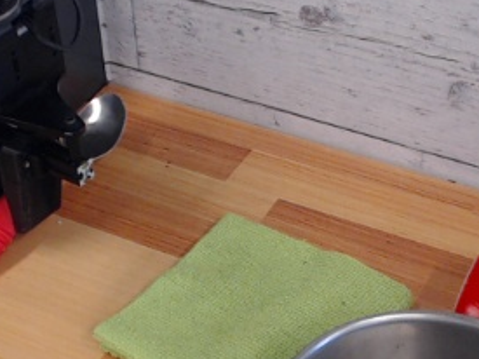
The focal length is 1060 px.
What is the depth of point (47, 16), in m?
0.466
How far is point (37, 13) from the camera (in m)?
0.460
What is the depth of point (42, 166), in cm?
47.7
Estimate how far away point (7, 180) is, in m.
0.482
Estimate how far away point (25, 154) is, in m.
0.469
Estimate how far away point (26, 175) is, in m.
0.475
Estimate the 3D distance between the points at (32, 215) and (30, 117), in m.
0.052
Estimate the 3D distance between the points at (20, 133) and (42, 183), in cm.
3.5
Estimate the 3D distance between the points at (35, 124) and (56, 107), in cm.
1.5
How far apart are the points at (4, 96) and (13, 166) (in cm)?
3.1
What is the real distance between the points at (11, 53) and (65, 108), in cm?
3.2
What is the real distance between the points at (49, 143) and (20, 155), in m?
0.017
